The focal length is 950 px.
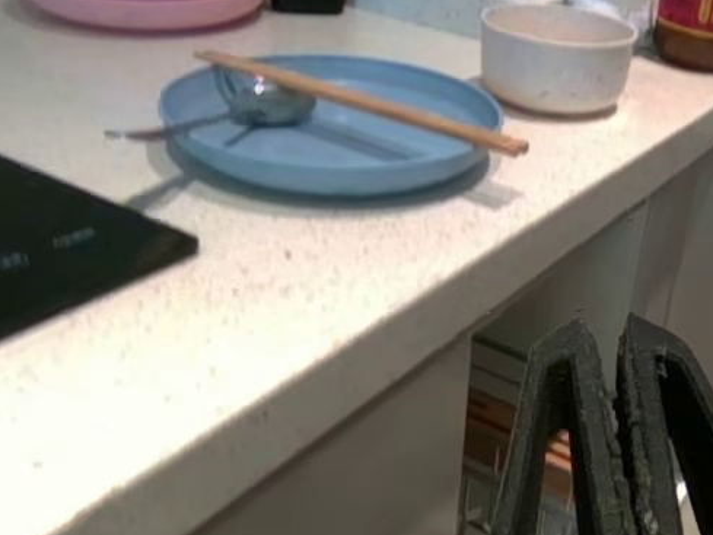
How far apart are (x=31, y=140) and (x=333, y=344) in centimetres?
27.0

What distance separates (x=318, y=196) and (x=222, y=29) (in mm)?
337

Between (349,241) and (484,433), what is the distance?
36.3cm

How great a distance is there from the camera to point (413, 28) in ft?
2.825

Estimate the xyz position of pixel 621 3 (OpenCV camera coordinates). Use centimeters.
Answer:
(22.5, -22.2, 80.6)

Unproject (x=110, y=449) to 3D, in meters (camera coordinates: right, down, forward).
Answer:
(-0.081, 0.062, 0.335)

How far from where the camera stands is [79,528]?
0.308 m

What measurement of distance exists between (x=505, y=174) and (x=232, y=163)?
0.162 metres

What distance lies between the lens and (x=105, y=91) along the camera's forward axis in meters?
0.666

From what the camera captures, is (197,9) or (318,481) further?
(197,9)

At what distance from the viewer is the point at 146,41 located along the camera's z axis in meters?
0.766

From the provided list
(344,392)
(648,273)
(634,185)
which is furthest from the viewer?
(648,273)

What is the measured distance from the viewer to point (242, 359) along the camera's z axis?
386 mm

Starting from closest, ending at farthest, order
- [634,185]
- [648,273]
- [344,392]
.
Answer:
1. [344,392]
2. [634,185]
3. [648,273]

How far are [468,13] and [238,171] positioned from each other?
0.401 metres

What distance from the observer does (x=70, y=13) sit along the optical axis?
2.523ft

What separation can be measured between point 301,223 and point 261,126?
0.128 metres

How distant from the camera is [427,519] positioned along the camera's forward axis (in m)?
0.595

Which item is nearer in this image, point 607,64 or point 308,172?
point 308,172

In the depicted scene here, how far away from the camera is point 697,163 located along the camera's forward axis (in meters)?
0.815

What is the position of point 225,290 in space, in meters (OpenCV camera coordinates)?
(-0.054, 0.011, 0.434)

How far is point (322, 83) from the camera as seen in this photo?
0.582 meters
